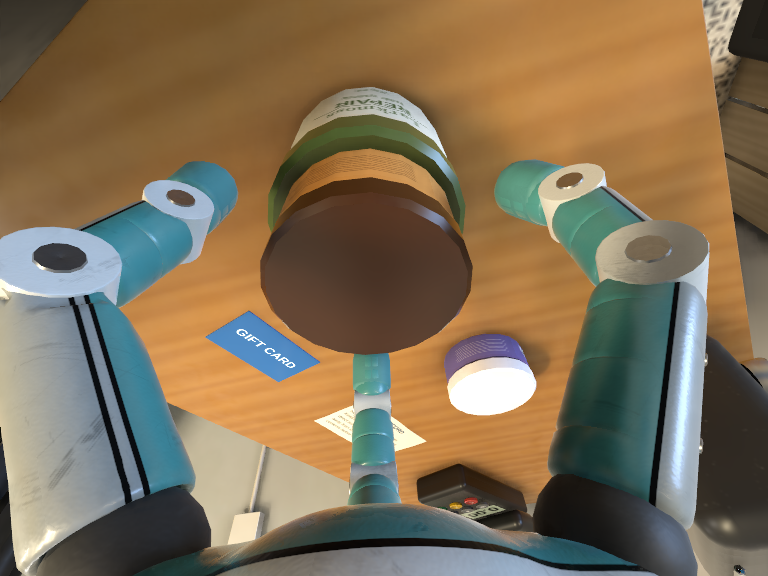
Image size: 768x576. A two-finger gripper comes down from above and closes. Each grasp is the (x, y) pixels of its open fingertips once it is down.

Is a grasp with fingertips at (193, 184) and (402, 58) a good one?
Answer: No

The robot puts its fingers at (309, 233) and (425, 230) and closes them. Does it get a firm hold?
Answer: No

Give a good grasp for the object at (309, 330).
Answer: [[253, 230], [478, 233]]

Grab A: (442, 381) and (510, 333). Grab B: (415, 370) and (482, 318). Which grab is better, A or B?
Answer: A

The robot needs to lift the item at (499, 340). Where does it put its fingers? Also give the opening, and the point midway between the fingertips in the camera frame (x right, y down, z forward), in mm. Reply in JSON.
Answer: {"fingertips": [[435, 375], [534, 352]], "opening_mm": 90, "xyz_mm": [91, 70, 318]}

